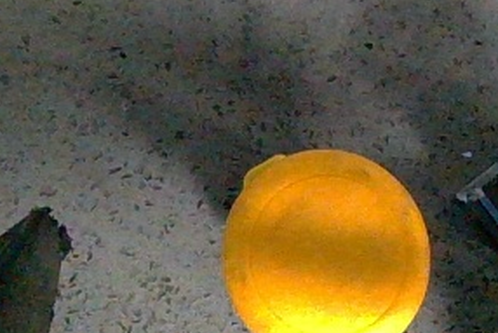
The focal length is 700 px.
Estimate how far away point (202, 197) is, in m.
0.203
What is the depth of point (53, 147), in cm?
20.5
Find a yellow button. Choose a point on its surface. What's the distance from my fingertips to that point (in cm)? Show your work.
Where the fingertips would meet: pixel (333, 237), depth ≈ 10.2 cm
Yellow button: pixel (326, 241), depth ≈ 12.6 cm
Forward = object depth - fingertip depth = 12.6 - 10.2 = 2.4 cm
Right of the fingertips ≈ 0.1 cm
Down from the fingertips ≈ 0.6 cm
Straight-line distance = sqrt(forward^2 + right^2 + down^2) = sqrt(2.4^2 + 0.1^2 + 0.6^2) = 2.5 cm
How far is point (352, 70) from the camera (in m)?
0.213
